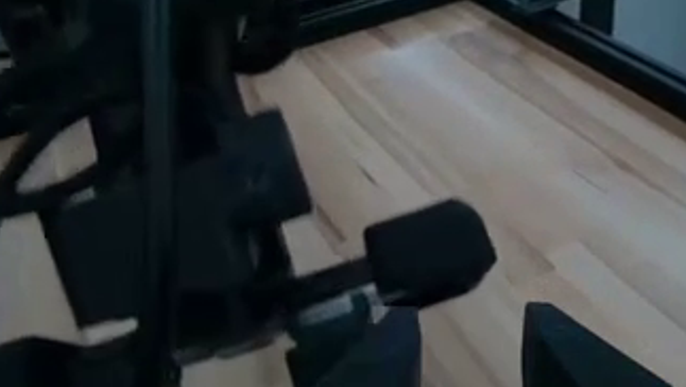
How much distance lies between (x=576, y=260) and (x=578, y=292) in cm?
2.4

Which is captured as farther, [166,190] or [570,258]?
[570,258]

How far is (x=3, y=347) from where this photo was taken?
216mm

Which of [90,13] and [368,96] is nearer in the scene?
[90,13]

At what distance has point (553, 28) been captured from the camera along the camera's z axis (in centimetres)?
54.7

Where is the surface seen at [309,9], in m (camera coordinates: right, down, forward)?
(-0.030, -0.169, 0.647)

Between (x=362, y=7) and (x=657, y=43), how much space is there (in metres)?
1.997

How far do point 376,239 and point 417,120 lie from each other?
10.93 inches

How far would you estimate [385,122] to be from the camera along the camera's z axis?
491 millimetres

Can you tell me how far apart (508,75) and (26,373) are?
41.0cm

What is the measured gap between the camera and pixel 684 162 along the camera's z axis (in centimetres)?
40.8

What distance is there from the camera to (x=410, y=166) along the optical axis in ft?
1.454

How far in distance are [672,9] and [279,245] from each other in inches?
104.84

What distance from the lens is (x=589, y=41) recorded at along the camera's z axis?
0.518 m

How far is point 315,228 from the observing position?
1.331 feet

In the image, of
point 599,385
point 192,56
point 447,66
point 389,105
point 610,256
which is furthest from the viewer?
point 447,66

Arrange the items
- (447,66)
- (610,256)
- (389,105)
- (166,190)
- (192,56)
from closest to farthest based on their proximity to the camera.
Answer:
(166,190), (192,56), (610,256), (389,105), (447,66)

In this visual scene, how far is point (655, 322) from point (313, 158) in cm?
24.2

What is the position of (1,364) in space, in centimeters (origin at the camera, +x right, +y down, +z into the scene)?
(-10.3, 5.2, 21.3)

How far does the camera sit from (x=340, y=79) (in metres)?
0.553

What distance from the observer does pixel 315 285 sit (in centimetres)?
23.3

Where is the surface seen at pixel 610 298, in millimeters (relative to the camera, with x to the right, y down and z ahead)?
(132, 52, 331)

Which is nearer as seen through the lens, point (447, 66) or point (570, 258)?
point (570, 258)
